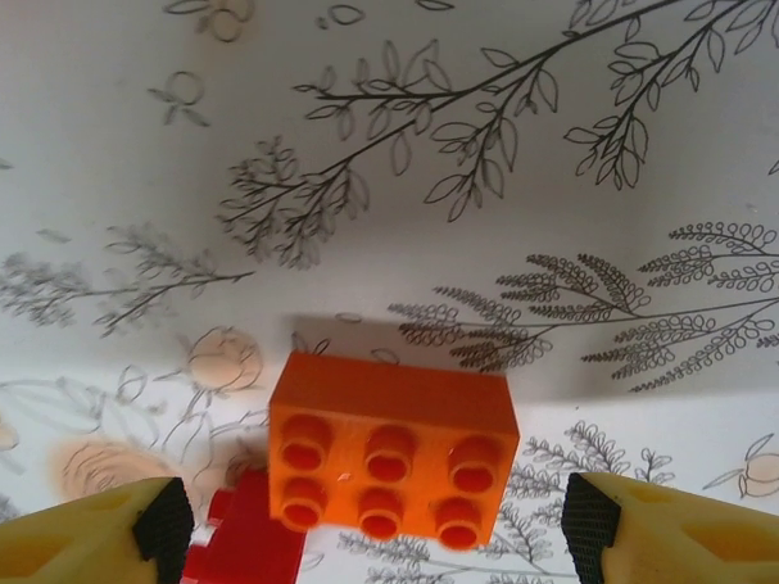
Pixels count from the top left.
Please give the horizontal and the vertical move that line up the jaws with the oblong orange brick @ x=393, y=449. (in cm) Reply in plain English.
Correction is 0.3 centimetres right and 1.0 centimetres up.
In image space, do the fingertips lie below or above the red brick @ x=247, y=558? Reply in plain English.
The fingertips appear above the red brick @ x=247, y=558 in the 2D image.
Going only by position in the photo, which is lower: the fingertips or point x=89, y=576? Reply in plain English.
Point x=89, y=576 is lower in the photo.
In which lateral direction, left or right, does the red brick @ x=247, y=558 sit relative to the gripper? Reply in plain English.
For the red brick @ x=247, y=558, it's left.
